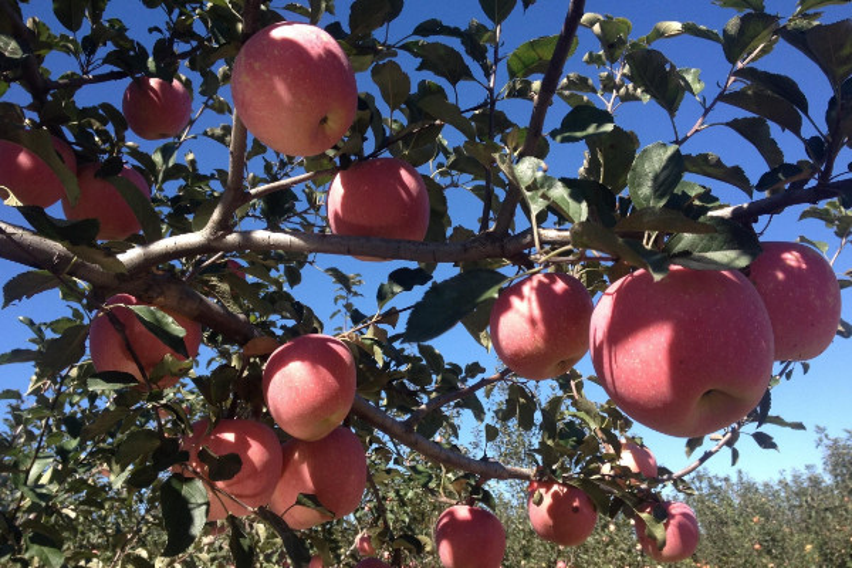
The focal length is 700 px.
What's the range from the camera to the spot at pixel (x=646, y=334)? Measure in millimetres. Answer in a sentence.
The estimated depth of the spot at pixel (x=646, y=334) from the camera is 359 mm.
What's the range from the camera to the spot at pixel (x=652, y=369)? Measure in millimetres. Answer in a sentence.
The estimated depth of the spot at pixel (x=652, y=369) from the camera is 357 mm.
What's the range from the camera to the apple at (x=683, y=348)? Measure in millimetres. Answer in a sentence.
The estimated depth of the apple at (x=683, y=348) from the camera is 351 mm.
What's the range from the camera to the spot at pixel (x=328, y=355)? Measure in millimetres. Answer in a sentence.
The estimated depth of the spot at pixel (x=328, y=355) from the camera is 523 mm.
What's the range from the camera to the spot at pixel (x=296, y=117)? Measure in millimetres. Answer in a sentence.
The estimated depth of the spot at pixel (x=296, y=117) from the camera is 443 mm.
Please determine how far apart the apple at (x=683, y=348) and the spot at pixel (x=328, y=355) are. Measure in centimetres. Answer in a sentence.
A string stretched from the apple at (x=683, y=348) to the spot at pixel (x=328, y=355) would measure 26.6 cm.
